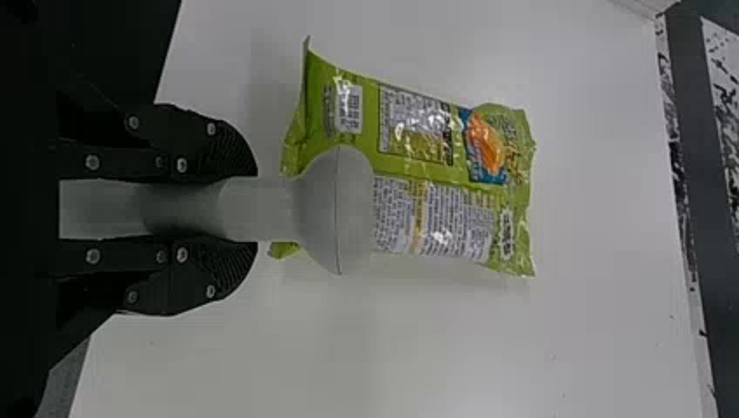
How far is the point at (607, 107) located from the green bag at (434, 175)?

approximately 32.4 centimeters

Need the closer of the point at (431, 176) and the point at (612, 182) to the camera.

the point at (431, 176)

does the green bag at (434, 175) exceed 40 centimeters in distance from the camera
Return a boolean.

false

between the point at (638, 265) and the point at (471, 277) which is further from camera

the point at (638, 265)

